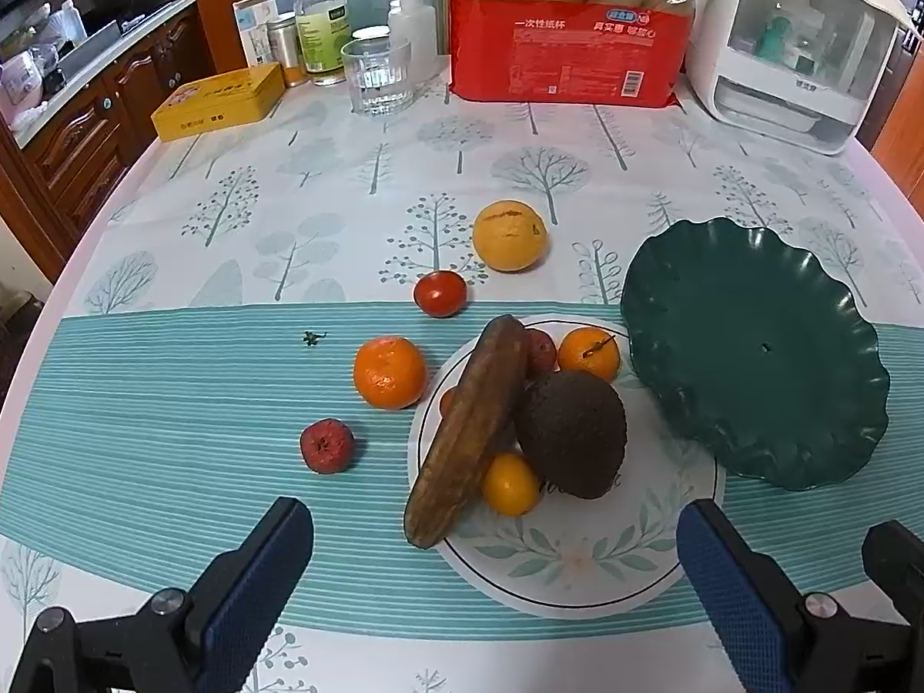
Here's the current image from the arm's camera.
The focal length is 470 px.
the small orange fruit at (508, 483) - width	3cm
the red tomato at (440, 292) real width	4cm
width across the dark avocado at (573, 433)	6cm
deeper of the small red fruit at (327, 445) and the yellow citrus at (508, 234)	the yellow citrus
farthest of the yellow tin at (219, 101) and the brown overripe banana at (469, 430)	the yellow tin
